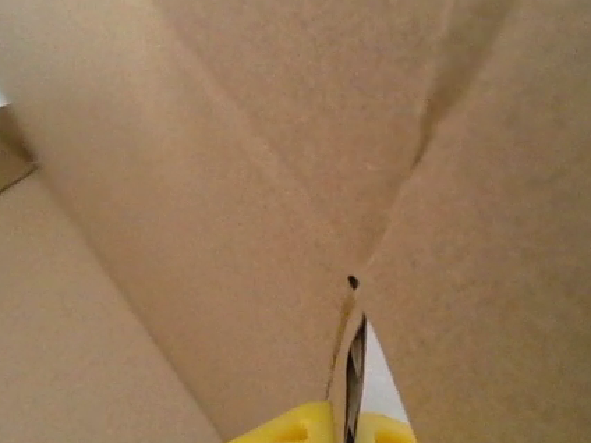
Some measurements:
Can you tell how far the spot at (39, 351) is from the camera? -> about 30.1 cm
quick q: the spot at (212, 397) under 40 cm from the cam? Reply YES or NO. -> YES
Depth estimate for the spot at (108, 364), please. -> about 29.2 cm
